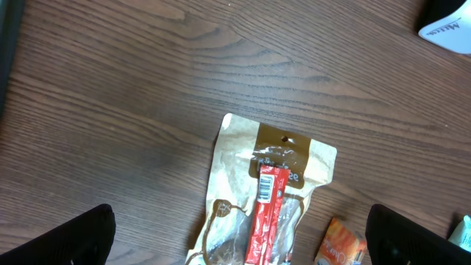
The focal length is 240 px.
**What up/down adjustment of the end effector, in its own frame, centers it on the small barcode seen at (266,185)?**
Shift 10 centimeters down.

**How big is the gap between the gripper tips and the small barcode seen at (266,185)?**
Distance is 17 centimeters.

